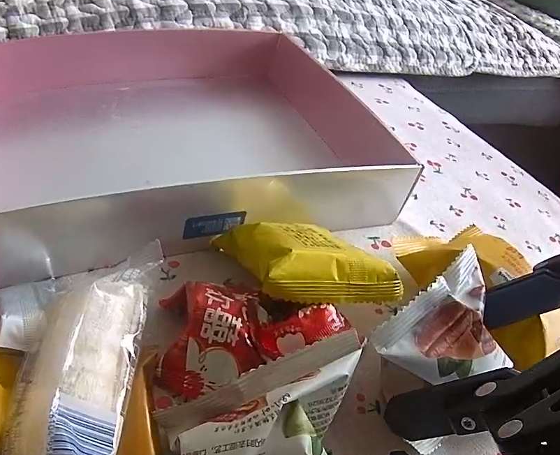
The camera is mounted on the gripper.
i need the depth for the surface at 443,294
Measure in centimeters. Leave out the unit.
19.1
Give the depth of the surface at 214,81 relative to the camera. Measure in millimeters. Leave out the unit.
414
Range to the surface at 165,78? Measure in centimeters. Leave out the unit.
40.0
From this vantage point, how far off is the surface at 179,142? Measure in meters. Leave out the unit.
0.338
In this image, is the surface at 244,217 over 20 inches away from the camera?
no
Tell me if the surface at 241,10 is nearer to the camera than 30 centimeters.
no
